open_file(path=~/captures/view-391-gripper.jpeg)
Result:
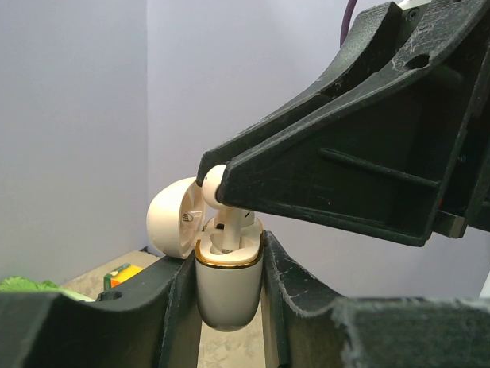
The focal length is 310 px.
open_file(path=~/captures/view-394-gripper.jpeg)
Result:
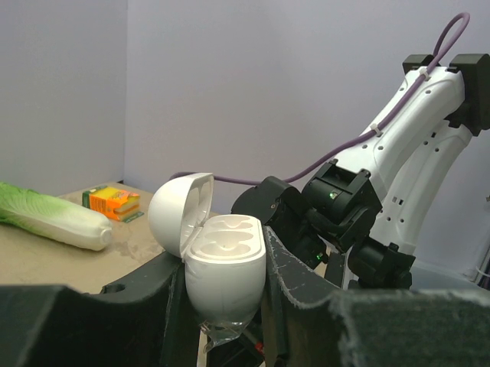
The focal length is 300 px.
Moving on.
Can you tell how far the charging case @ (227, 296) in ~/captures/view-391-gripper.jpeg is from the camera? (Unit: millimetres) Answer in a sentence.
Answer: Along the camera's viewing axis, the charging case @ (227, 296) in ~/captures/view-391-gripper.jpeg is 104 millimeters out.
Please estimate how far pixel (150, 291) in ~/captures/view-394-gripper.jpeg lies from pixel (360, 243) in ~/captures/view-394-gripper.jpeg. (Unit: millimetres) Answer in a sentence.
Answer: The straight-line distance between pixel (150, 291) in ~/captures/view-394-gripper.jpeg and pixel (360, 243) in ~/captures/view-394-gripper.jpeg is 433 millimeters.
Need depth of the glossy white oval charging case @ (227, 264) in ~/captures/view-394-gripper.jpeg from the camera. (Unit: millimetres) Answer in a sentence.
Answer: The glossy white oval charging case @ (227, 264) in ~/captures/view-394-gripper.jpeg is at a depth of 79 millimeters.
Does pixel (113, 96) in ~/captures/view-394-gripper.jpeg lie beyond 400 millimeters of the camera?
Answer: Yes
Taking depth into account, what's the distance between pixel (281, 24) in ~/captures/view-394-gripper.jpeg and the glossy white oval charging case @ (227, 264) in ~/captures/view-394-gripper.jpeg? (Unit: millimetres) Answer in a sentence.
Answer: Going straight from pixel (281, 24) in ~/captures/view-394-gripper.jpeg to the glossy white oval charging case @ (227, 264) in ~/captures/view-394-gripper.jpeg covers 763 millimeters.
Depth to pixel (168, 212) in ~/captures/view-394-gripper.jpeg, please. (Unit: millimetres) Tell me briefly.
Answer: Pixel (168, 212) in ~/captures/view-394-gripper.jpeg lies at roughly 83 millimeters from the camera.
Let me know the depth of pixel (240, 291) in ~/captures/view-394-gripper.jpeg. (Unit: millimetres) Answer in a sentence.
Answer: The z-distance from the camera to pixel (240, 291) in ~/captures/view-394-gripper.jpeg is 81 millimeters.
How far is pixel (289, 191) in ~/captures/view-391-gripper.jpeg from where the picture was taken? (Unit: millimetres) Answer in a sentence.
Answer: The image puts pixel (289, 191) in ~/captures/view-391-gripper.jpeg at a depth of 101 millimeters.
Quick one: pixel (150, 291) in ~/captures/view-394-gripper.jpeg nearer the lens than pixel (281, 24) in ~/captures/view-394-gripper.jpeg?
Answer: Yes
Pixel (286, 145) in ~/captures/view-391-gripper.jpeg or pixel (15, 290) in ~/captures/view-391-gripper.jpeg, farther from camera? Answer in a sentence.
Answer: Out of pixel (286, 145) in ~/captures/view-391-gripper.jpeg and pixel (15, 290) in ~/captures/view-391-gripper.jpeg, the one further from the camera is pixel (15, 290) in ~/captures/view-391-gripper.jpeg.
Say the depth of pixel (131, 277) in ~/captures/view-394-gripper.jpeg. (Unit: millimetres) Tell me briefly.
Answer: Pixel (131, 277) in ~/captures/view-394-gripper.jpeg sits 84 millimeters from the camera.
